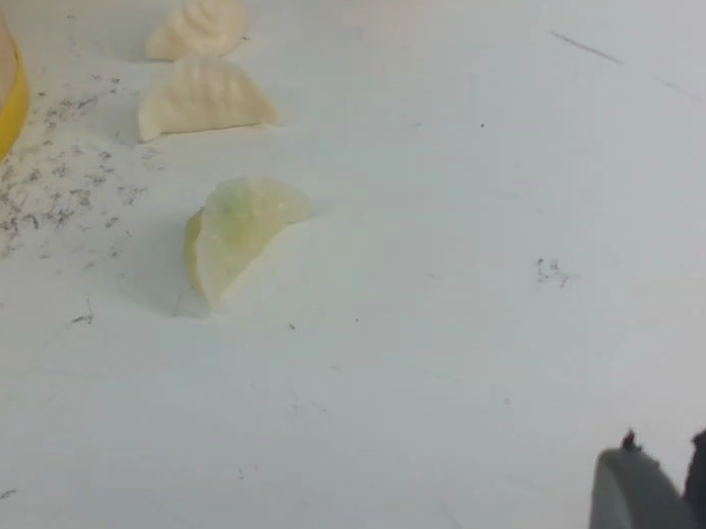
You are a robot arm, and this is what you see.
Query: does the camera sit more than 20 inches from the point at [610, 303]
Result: no
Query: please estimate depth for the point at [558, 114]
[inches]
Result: 14.8 inches
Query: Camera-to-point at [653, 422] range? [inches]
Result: 10.2 inches
